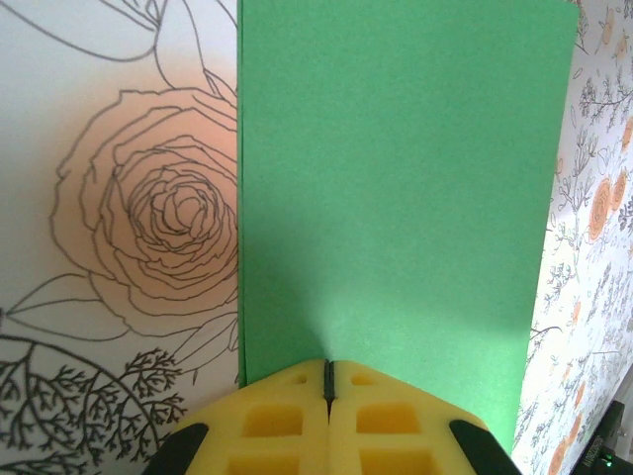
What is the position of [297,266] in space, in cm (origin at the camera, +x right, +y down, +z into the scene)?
(-0.5, 0.6, 8.1)

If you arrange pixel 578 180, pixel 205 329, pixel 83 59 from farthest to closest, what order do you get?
pixel 578 180 → pixel 205 329 → pixel 83 59

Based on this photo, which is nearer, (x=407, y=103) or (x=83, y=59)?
(x=83, y=59)

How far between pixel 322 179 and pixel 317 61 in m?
0.02

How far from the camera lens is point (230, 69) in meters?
0.06

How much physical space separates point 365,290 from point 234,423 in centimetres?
4.4

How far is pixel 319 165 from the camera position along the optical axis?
7.9cm

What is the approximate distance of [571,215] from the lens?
0.20 metres

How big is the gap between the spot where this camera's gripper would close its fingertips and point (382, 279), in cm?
2.8

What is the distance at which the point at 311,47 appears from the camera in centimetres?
7.2

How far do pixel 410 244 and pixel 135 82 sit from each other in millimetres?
75

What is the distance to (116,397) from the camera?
62mm

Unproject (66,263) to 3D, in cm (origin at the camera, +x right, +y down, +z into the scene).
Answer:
(-3.6, 0.4, 5.4)

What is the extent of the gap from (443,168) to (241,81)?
64 millimetres

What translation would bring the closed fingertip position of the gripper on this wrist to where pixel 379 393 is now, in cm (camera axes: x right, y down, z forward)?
(1.0, -0.5, -2.1)

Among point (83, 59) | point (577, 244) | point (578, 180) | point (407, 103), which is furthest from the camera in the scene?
point (577, 244)

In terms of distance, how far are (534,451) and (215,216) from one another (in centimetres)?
27.9

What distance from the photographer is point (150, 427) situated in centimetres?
6.8

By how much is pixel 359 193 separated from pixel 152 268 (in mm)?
47

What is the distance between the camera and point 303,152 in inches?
2.98

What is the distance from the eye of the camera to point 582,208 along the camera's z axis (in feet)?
0.69

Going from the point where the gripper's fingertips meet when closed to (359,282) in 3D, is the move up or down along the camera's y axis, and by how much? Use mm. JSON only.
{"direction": "up", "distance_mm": 24}

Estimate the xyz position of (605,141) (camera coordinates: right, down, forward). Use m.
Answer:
(0.162, -0.055, 0.216)

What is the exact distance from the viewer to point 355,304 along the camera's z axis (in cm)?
9.4

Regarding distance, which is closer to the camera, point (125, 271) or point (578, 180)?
point (125, 271)

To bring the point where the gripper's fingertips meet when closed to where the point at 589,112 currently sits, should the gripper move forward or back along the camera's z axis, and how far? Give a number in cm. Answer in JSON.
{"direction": "forward", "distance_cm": 9.5}

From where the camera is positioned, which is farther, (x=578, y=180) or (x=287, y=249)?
(x=578, y=180)
